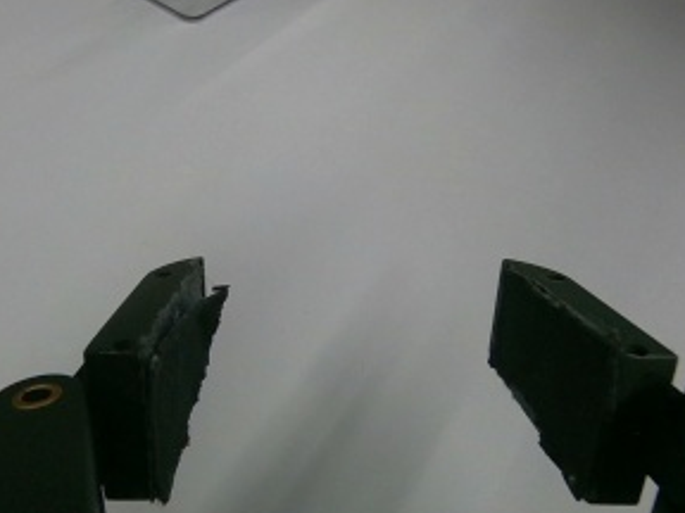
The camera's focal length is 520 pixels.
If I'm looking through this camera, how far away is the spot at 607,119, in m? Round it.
0.27
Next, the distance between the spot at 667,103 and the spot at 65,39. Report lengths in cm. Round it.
32
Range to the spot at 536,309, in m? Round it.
0.09
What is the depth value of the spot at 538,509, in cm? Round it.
16
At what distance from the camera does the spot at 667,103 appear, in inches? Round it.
11
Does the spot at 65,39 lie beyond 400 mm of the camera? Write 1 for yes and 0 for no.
0
